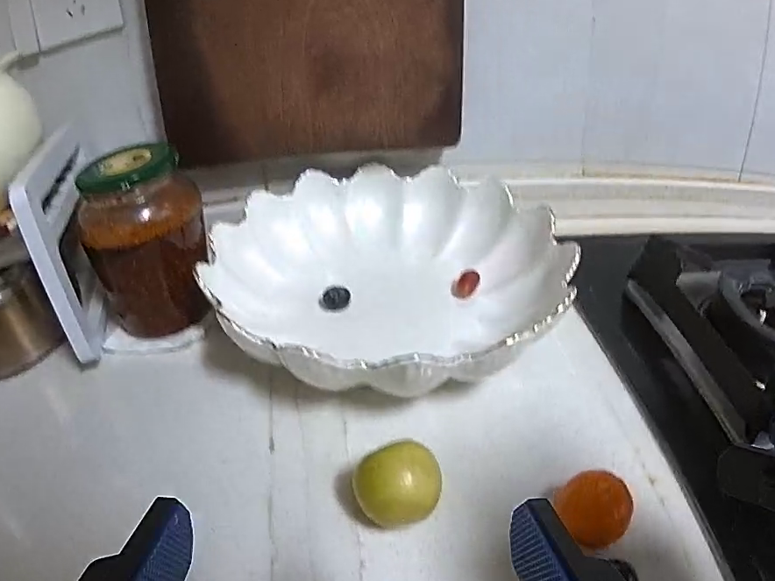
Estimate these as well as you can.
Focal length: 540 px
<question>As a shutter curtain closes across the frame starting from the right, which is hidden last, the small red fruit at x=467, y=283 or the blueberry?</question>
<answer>the blueberry</answer>
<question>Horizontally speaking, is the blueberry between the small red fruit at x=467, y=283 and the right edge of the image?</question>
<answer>no</answer>
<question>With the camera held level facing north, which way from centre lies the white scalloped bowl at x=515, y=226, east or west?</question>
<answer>east</answer>
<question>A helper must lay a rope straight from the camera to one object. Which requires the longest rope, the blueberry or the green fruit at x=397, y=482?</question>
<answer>the blueberry</answer>
